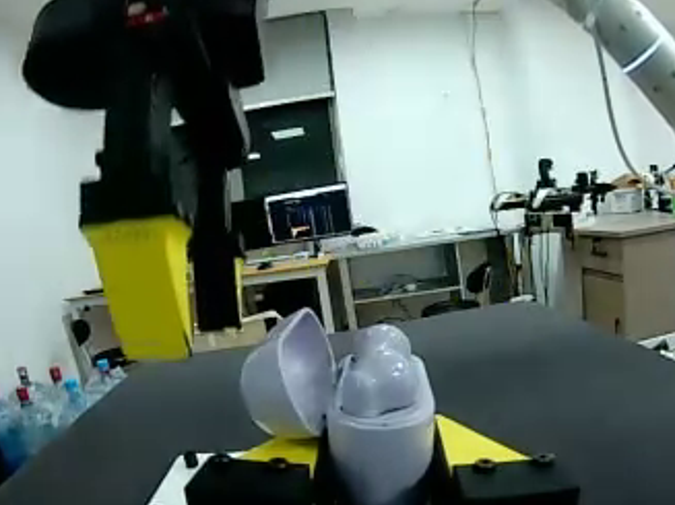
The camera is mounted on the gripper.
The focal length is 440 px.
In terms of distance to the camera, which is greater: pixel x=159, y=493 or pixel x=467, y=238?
pixel x=467, y=238
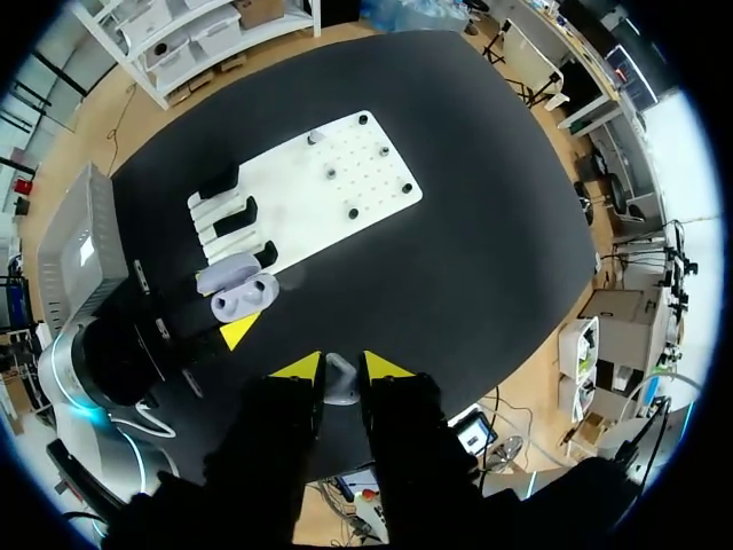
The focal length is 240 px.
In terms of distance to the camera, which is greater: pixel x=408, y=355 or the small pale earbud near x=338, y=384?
pixel x=408, y=355
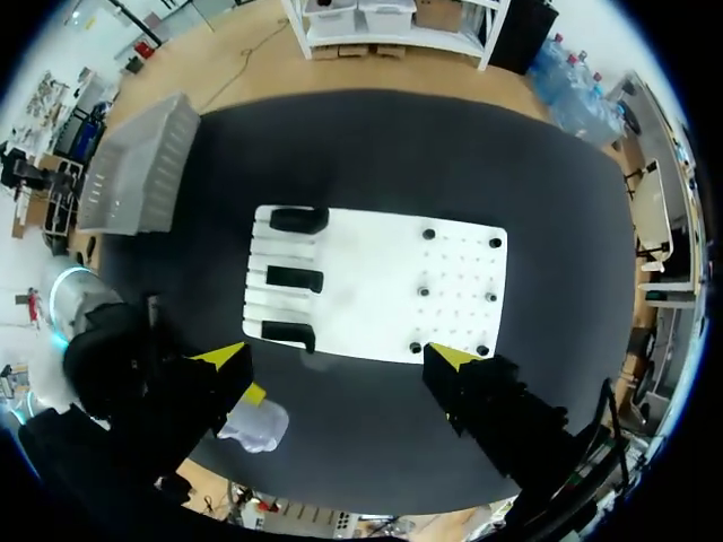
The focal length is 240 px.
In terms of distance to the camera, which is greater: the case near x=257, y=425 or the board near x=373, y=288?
board
